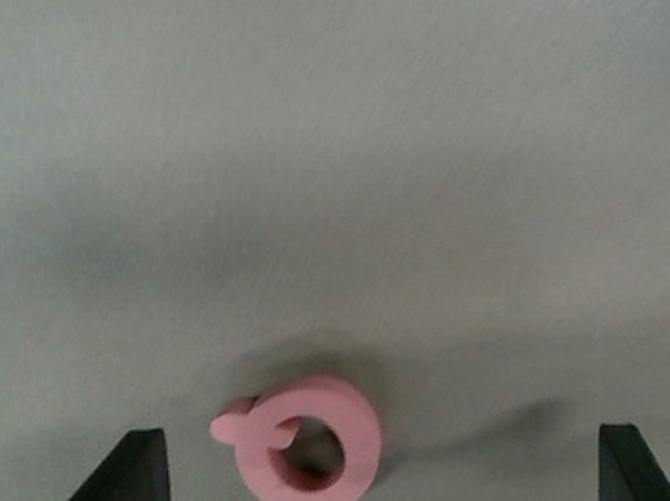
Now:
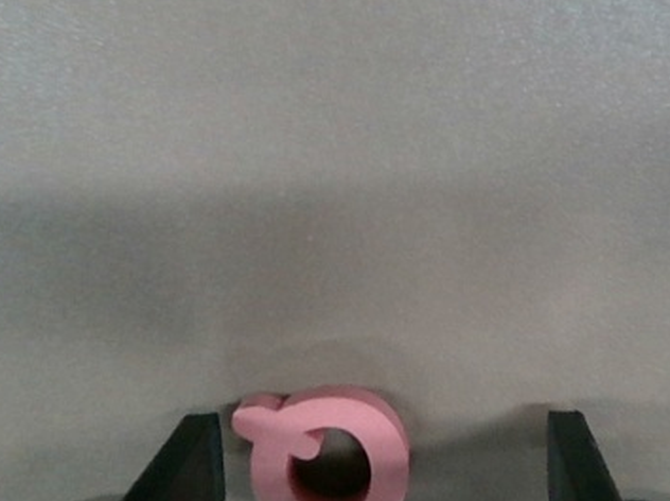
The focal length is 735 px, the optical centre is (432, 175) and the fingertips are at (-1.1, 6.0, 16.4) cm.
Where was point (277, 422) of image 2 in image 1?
[246, 423]
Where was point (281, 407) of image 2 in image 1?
[250, 409]
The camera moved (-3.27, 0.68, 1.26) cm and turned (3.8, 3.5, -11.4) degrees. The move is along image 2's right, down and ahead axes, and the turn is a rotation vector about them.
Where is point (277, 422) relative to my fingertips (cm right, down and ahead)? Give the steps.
In image 1: (246, 423)
Lens distortion: small
Without the rotation = (246, 423) rotated by (-3.8, -3.5, 11.4) degrees = (140, 435)
Disparity in x = 140 − 277 = -137 px
Pixels from centre = 140 − 432 = -292 px
Depth = (focal length × move right − pixels from centre × move ahead) ÷ disparity = (735 × (-3.27) − (-292) × 1.26) ÷ (-137) = (-2403.45 − (-367.92)) ÷ (-137) = -2035.53 ÷ (-137) = 14.9 cm
Right of the camera = (x − centre x) × depth ÷ focal length = (277 − 432) × 14.9 ÷ 735 = -3.1 cm
Down from the camera = (y − centre y) × depth ÷ focal length = (422 − 175) × 14.9 ÷ 735 = 5.0 cm
Offset = (right, down, depth) − fingertips = (-3.1, 5.0, 14.9) − (-1.1, 6.0, 16.4) = (-2.0, -1.0, -1.5) cm
Between the fingers? maybe
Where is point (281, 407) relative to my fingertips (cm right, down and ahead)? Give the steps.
In image 1: (250, 409)
Lens distortion: small
Without the rotation = (250, 409) rotated by (-3.8, -3.5, 11.4) degrees = (147, 421)
Disparity in x = 147 − 281 = -134 px
Pixels from centre = 147 − 432 = -285 px
Depth = (focal length × move right − pixels from centre × move ahead) ÷ disparity = (735 × (-3.27) − (-285) × 1.26) ÷ (-134) = (-2403.45 − (-359.1)) ÷ (-134) = -2044.35 ÷ (-134) = 15.3 cm
Right of the camera = (x − centre x) × depth ÷ focal length = (281 − 432) × 15.3 ÷ 735 = -3.1 cm
Down from the camera = (y − centre y) × depth ÷ focal length = (407 − 175) × 15.3 ÷ 735 = 4.8 cm
Offset = (right, down, depth) − fingertips = (-3.1, 4.8, 15.3) − (-1.1, 6.0, 16.4) = (-2.0, -1.2, -1.1) cm
Between the fingers? maybe
